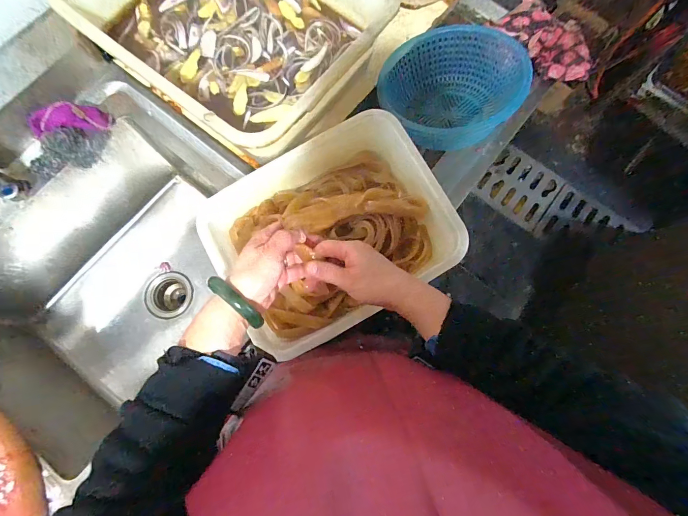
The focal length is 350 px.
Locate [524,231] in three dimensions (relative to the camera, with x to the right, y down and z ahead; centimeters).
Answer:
(76.7, -11.5, 147.2)

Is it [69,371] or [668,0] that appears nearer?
[69,371]

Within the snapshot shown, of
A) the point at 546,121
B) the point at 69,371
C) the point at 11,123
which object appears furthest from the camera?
the point at 546,121

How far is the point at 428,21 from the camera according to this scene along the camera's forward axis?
678mm

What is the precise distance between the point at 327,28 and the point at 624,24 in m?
1.464

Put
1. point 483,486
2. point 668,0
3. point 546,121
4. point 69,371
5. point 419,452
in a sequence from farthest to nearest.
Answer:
point 546,121, point 668,0, point 69,371, point 419,452, point 483,486

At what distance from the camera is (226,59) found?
1.951 ft

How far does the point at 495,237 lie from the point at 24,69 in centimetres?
150.7

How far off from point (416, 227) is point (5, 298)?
84.7 cm

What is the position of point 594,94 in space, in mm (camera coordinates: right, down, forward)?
(1128, -735, 1557)

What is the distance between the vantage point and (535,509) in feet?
0.550

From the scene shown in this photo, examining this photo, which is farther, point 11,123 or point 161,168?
point 161,168

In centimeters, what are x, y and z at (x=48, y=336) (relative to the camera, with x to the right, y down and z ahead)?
(-69.2, 18.3, 81.2)

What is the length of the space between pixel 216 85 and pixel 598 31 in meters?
1.749

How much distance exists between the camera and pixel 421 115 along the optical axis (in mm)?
642

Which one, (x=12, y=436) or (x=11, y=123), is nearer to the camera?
(x=12, y=436)

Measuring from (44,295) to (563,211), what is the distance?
1.742 metres

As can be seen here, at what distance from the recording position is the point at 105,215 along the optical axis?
81.6 cm

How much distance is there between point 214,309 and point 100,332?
2.501ft

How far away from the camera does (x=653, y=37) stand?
4.106 feet

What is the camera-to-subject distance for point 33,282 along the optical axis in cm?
76.4

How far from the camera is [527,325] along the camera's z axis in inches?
39.92

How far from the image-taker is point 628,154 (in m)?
1.477
